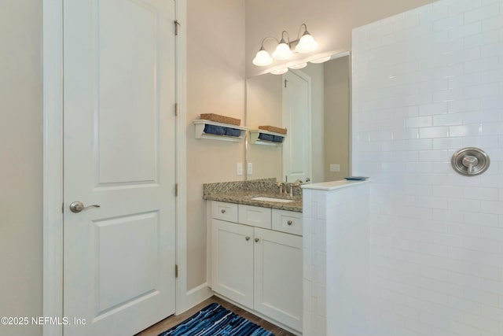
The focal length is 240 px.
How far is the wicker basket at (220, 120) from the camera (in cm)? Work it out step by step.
Endpoints: (200, 115), (240, 122)
Physical size: about 36.1 cm
Size in pixels = sqrt((240 - 200)^2 + (122 - 115)^2) = 41 px
Distance = focal length * physical size / size in pixels = 240 * 36.1 / 41 = 211.3 cm
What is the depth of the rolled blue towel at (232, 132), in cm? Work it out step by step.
Endpoints: (225, 131), (241, 133)
Physical size: about 14.9 cm
Size in pixels = sqrt((241 - 225)^2 + (133 - 131)^2) = 16 px
Distance = focal length * physical size / size in pixels = 240 * 14.9 / 16 = 223.5 cm
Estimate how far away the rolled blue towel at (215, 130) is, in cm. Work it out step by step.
Endpoints: (204, 128), (225, 131)
Physical size: about 18.5 cm
Size in pixels = sqrt((225 - 204)^2 + (131 - 128)^2) = 21 px
Distance = focal length * physical size / size in pixels = 240 * 18.5 / 21 = 211.4 cm
